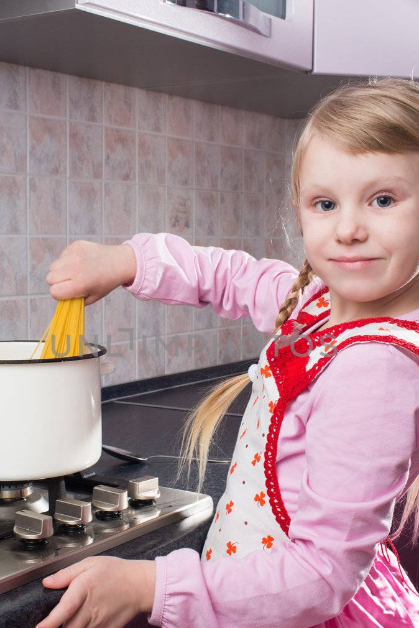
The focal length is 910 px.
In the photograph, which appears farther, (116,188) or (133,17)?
(116,188)

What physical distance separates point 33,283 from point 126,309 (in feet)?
0.84

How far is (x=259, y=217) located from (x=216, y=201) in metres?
0.19

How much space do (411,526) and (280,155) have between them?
1.08 meters

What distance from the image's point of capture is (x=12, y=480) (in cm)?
84

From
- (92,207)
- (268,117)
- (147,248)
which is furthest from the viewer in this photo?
(268,117)

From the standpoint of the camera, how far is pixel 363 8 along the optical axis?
1.59 meters

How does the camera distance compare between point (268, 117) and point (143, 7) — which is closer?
point (143, 7)

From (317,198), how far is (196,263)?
269 millimetres

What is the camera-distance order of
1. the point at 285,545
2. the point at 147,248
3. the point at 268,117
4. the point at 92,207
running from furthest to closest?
the point at 268,117 > the point at 92,207 > the point at 147,248 > the point at 285,545

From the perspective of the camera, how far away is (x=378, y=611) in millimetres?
909

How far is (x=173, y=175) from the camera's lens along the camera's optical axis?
182cm

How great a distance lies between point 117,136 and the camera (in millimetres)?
1673

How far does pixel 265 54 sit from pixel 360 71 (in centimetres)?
23

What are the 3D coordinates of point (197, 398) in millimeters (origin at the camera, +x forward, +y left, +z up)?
(1722, 23, -160)

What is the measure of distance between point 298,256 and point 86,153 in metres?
0.78

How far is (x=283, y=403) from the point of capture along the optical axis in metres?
0.87

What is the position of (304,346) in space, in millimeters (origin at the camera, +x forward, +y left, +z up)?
(899, -93, -32)

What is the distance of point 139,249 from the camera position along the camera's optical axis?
1.01 m

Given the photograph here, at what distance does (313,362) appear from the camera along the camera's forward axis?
857 mm

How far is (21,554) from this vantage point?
2.62 ft

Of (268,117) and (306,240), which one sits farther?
(268,117)

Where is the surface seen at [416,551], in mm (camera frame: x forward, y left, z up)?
(1375, -313, -359)
